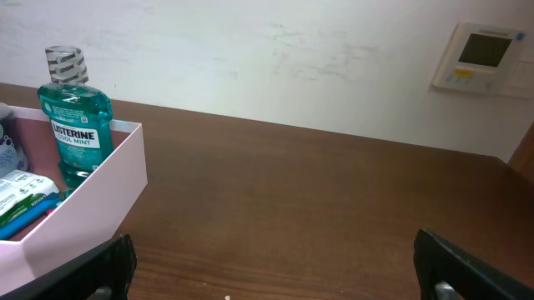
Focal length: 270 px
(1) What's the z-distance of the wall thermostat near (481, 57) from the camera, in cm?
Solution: 52.2 centimeters.
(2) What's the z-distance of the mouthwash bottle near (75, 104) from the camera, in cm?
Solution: 28.2 centimeters.
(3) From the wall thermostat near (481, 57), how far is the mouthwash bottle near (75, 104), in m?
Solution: 0.678 meters.
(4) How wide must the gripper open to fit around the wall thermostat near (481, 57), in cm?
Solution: 14.0 centimeters.
